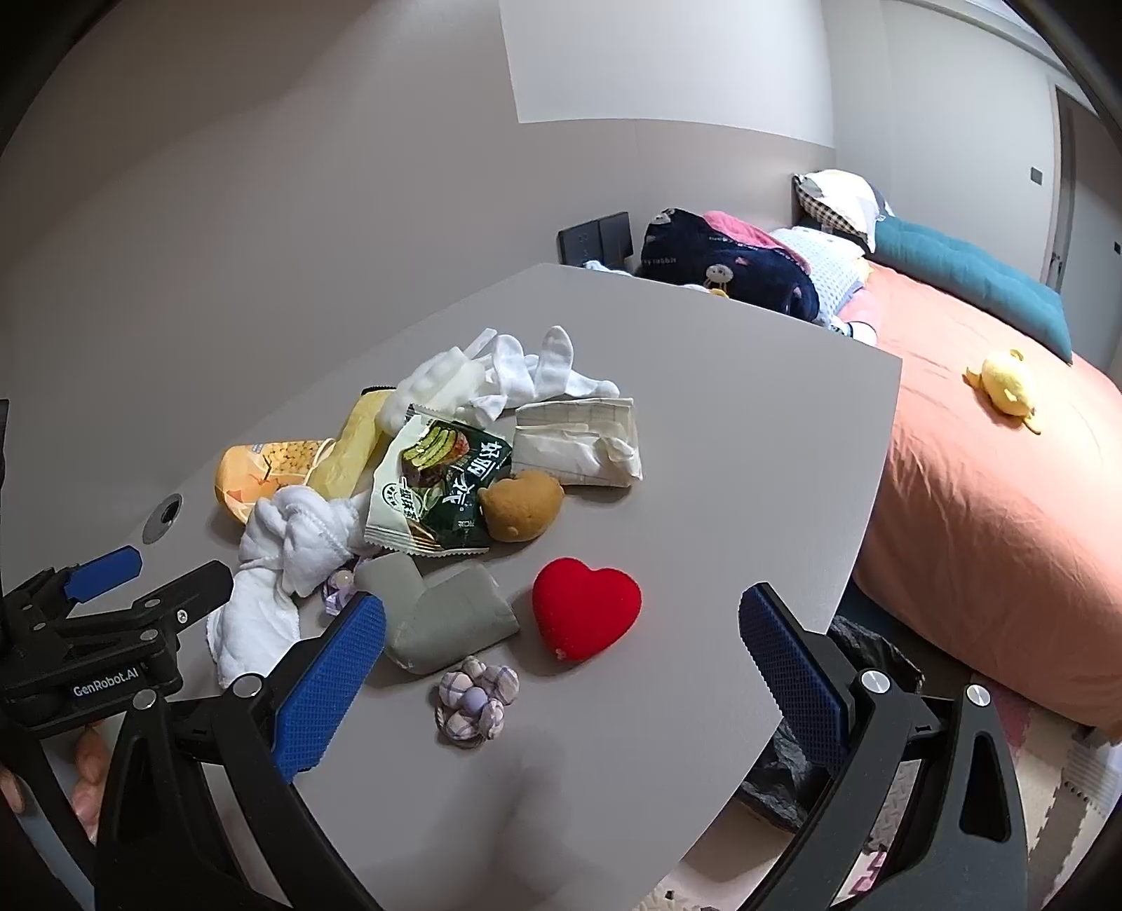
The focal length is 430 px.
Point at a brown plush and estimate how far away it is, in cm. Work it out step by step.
Position in the image: (522, 505)
Endpoints: (485, 522), (564, 491)
Apparent size = √((564 − 485)² + (522 − 491)²) = 85 px
Actual size ≈ 4.4 cm
Depth = focal length × actual size ÷ apparent size = 430 × 4.4 ÷ 85 = 22.3 cm
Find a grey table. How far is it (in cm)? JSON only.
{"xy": [737, 435], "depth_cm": 27.0}
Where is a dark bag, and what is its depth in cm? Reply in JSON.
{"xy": [862, 652], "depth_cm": 59.3}
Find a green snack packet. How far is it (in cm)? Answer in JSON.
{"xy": [439, 490], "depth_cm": 22.8}
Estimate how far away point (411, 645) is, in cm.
16.0
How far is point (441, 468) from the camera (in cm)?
23.8
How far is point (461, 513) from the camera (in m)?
0.215
